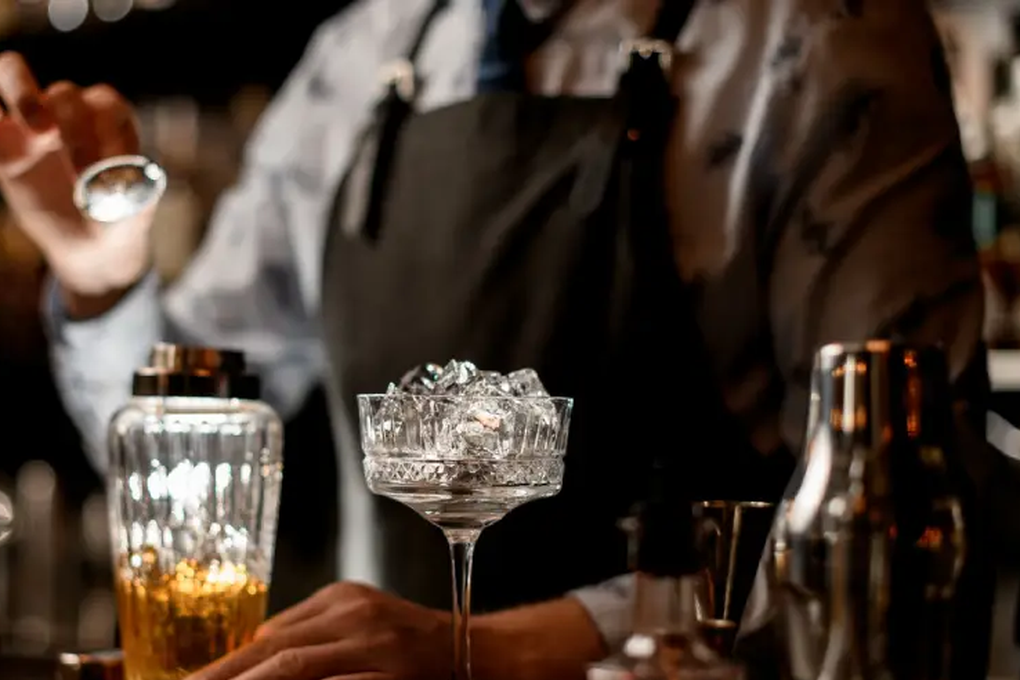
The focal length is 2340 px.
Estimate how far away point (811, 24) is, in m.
1.51
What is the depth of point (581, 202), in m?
1.55
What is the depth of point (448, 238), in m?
1.66
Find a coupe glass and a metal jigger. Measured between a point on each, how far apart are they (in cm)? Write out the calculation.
Coupe glass: at (462, 503), depth ≈ 116.3 cm
Metal jigger: at (730, 565), depth ≈ 116.6 cm
Gap across the image ≈ 13.7 cm
Depth gap = 116.6 − 116.3 = 0.3 cm
Distance = √(gap across the image² + depth gap²) = √(13.7² + 0.3²) = 13.7 cm
